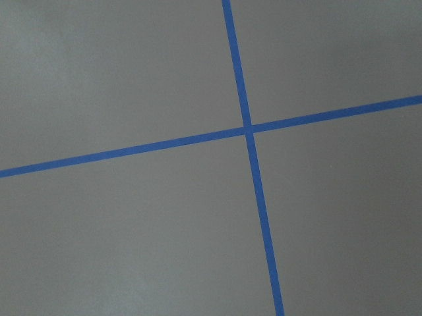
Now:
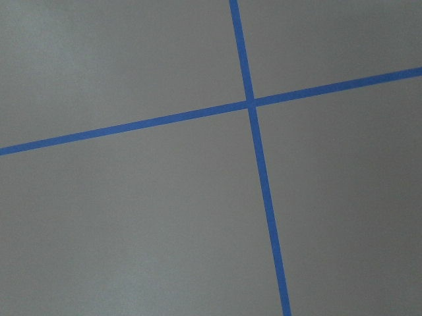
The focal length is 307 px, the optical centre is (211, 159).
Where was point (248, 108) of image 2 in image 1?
[245, 134]
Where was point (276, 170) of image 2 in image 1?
[274, 196]
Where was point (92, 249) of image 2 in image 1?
[87, 276]
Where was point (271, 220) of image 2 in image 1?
[269, 247]
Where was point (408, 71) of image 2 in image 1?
[405, 99]
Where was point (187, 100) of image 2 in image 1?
[184, 125]
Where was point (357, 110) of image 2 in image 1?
[354, 137]
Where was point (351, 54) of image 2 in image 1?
[348, 82]
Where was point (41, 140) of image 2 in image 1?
[36, 164]
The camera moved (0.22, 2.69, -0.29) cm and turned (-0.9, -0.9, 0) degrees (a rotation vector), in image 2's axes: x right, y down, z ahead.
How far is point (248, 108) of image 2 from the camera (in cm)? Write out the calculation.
Same point in image 1: (245, 134)
Lens distortion: small
With the camera's turn undone = (245, 134) rotated by (0.9, 0.9, 0) degrees = (250, 129)
Disparity in y = 129 - 108 = 21 px
Pixels from centre = 129 - 159 = -30 px
Depth = (focal length * move down - pixels from centre * move ahead) / disparity = (307 * 2.69 - (-30) * (-0.29)) / 21 = (825.83 - 8.7) / 21 = 817.13 / 21 = 38.9 cm
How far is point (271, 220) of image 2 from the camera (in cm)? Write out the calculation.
Same point in image 1: (269, 247)
Lens distortion: small
With the camera's turn undone = (269, 247) rotated by (0.9, 0.9, 0) degrees = (274, 242)
Disparity in y = 242 - 220 = 22 px
Pixels from centre = 242 - 159 = 83 px
Depth = (focal length * move down - pixels from centre * move ahead) / disparity = (307 * 2.69 - 83 * (-0.29)) / 22 = (825.83 - (-24.07)) / 22 = 849.9 / 22 = 38.6 cm
